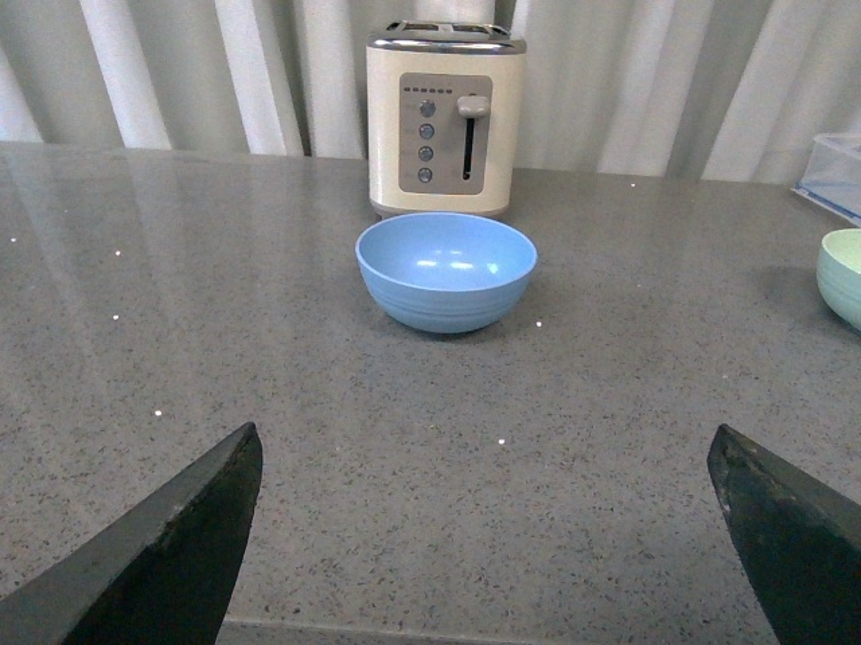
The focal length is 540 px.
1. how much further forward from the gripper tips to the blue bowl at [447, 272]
The blue bowl at [447, 272] is 339 millimetres ahead.
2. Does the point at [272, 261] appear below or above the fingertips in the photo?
The point at [272, 261] appears above the fingertips in the photo.
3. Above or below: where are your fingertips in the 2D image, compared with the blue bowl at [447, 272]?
In the 2D image, the fingertips are below the blue bowl at [447, 272].
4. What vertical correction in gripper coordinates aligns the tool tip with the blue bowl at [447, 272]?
Go 114 millimetres down.
